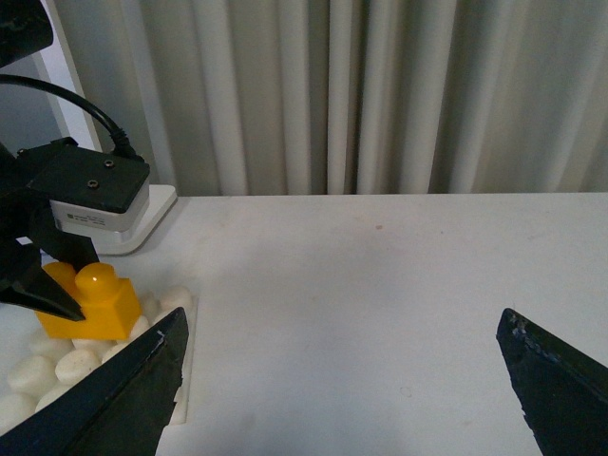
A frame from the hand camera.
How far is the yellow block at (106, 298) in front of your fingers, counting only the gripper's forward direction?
12 centimetres

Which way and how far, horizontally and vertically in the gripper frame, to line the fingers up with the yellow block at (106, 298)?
left 14 centimetres; down 10 centimetres

